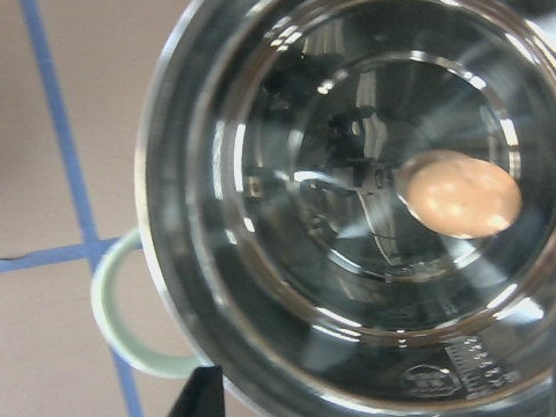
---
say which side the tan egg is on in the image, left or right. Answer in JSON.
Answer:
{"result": "right"}
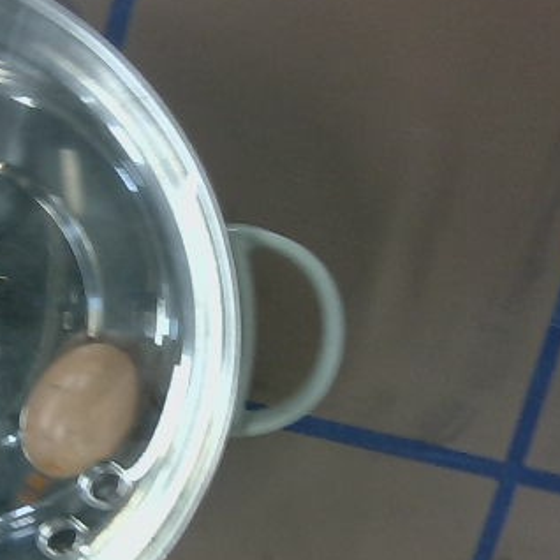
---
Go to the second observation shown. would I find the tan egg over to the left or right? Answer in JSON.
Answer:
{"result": "left"}
